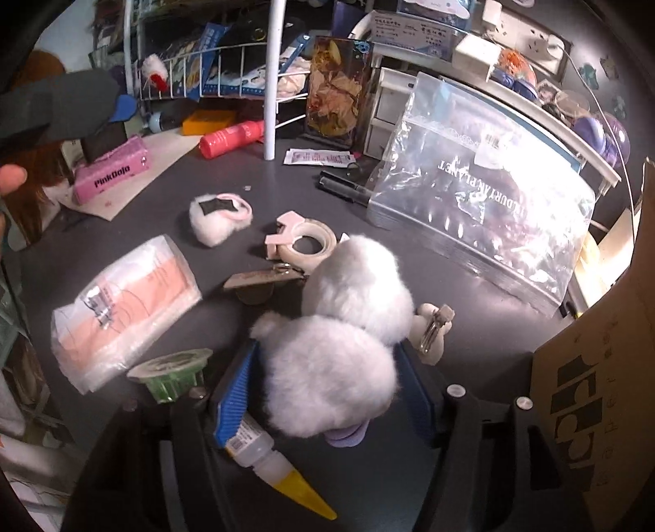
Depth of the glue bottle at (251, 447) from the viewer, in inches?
3.5 inches
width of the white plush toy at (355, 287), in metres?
0.048 metres
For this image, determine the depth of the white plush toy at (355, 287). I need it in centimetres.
10.1 centimetres
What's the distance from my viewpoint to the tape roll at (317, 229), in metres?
0.191 metres
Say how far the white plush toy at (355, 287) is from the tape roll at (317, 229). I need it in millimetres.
100 millimetres
